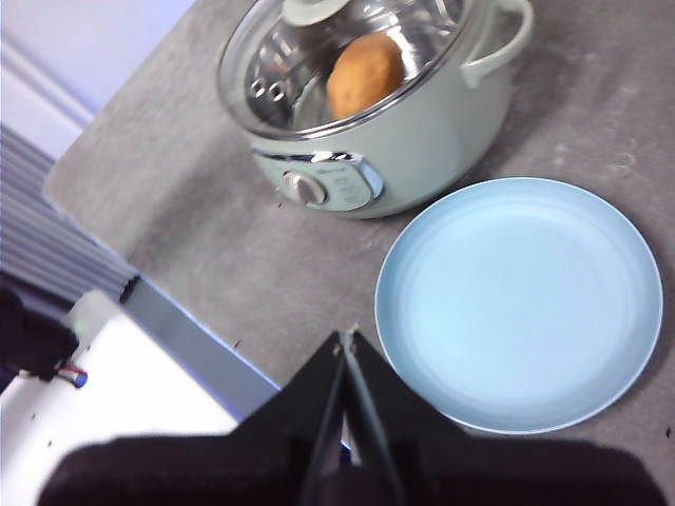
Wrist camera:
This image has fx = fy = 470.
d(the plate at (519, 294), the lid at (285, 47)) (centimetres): 32.0
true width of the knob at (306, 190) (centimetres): 3.8
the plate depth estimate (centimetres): 36.6
